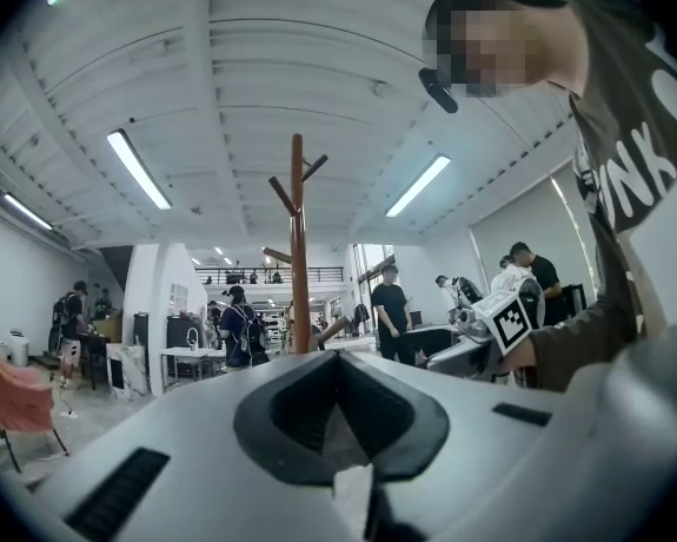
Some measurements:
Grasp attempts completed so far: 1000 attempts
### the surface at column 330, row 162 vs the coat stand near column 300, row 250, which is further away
The surface at column 330, row 162

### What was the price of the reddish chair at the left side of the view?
The photo cannot show that.

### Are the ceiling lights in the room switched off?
No, they are lit.

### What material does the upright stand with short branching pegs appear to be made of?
It appears to be made of wood.

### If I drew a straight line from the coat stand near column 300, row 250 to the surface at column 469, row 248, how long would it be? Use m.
Around 3.72 metres

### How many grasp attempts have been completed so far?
1000 attempts.

